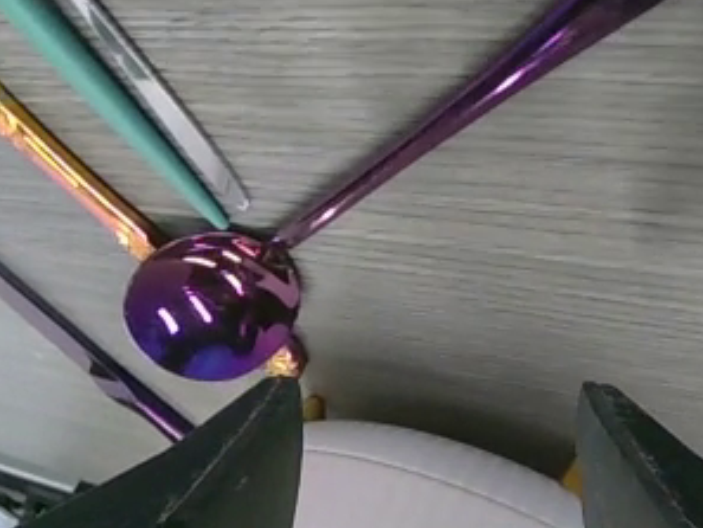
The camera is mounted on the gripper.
1. I want to know how far point 569,131 is from the camera. Roughly is fine. Write numbers in words.
Fourteen centimetres
2. Need the farther of point 510,391 and point 540,216 from the camera.
Point 510,391
3. Which one is more in the foreground, point 481,406 or point 129,427?
Point 481,406
4. Compute the depth of point 583,410 in camera coordinates. Roughly is fine. Write numbers in words.
Fourteen centimetres
5. What's the z-distance of point 195,105 from the camera? Roughly is fine. Write numbers in words.
Eighteen centimetres
